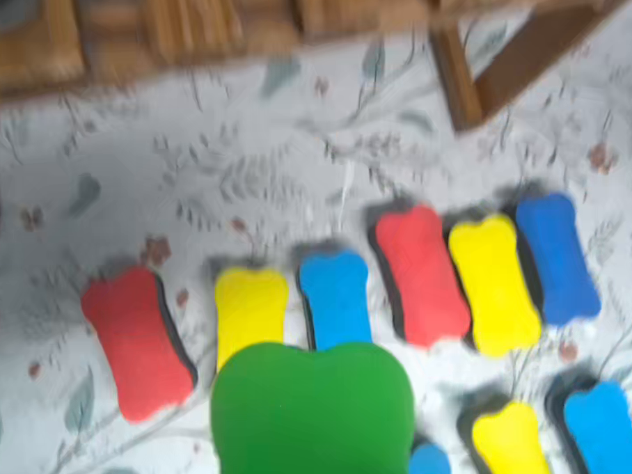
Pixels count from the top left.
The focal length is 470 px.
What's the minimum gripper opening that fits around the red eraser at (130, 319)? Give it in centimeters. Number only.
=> 3
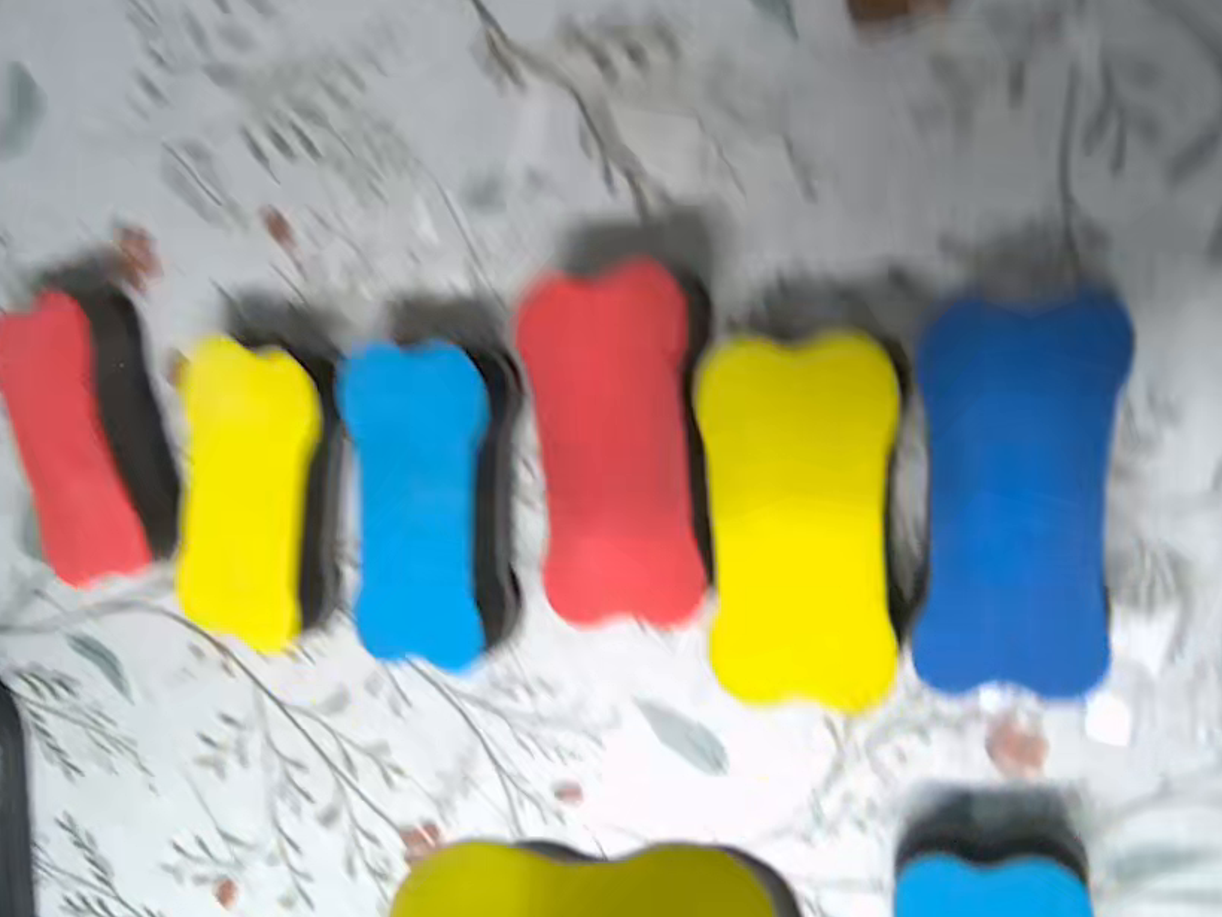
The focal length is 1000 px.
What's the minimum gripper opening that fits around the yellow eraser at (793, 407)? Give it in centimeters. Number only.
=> 3
